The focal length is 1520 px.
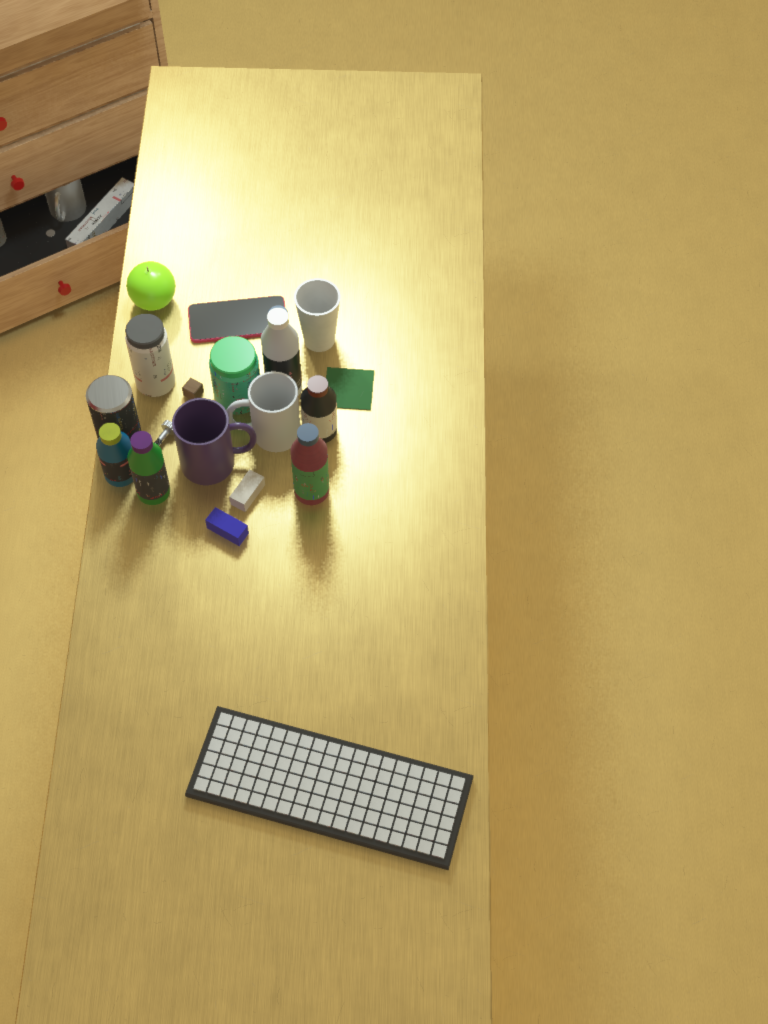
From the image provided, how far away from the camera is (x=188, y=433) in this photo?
7.348 feet

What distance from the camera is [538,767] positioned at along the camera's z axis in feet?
8.84

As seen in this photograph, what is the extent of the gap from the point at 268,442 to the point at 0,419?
3.323 feet

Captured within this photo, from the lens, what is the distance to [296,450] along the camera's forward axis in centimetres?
212.3

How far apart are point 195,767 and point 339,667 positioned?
0.24 m

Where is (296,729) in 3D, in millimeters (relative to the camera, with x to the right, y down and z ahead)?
(-117, 292, 2031)

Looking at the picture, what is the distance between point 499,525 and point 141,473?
3.220ft

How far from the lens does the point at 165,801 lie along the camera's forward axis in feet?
6.54

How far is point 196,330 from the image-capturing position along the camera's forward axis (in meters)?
2.37

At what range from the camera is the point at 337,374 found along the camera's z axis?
7.665ft

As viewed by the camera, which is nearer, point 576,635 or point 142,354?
point 142,354

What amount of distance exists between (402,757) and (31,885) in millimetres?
901

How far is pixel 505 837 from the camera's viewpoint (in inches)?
103.52

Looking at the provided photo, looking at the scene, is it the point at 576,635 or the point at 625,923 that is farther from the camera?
the point at 576,635

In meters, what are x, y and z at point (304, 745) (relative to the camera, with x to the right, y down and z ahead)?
(-0.106, 0.311, 2.017)

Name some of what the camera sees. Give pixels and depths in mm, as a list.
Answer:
- tile [351, 387]: 2324 mm
- cube [192, 389]: 2296 mm

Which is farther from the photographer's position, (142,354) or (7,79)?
(7,79)

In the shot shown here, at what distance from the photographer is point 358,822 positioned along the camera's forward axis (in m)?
1.96
